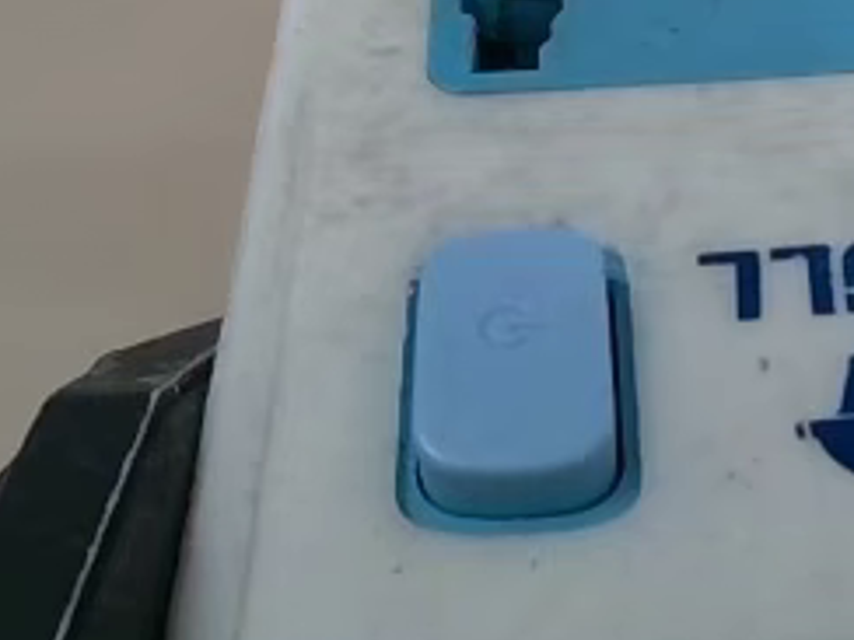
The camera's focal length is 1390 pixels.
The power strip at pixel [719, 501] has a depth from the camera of 7.0 centimetres.
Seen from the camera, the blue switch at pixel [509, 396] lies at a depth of 7.1 centimetres.
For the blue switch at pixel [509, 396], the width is 1.1 centimetres.
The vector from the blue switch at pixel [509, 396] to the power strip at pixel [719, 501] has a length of 1.2 centimetres.
